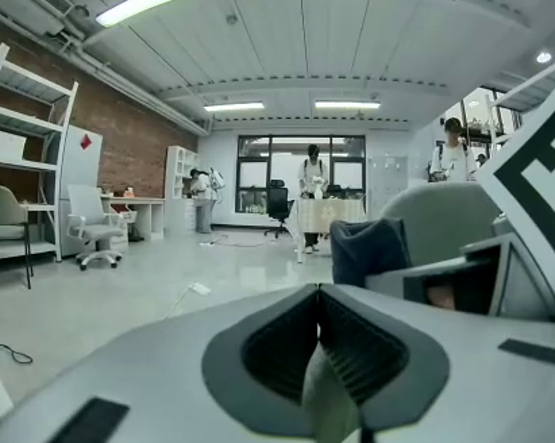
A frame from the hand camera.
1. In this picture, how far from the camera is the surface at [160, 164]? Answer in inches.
161.7
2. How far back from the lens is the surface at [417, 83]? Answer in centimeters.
250.3
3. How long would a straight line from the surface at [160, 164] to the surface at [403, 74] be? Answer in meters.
5.038
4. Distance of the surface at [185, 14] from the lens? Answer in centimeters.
158.6
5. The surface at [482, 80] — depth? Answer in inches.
72.2
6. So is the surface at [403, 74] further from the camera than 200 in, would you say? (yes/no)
No.
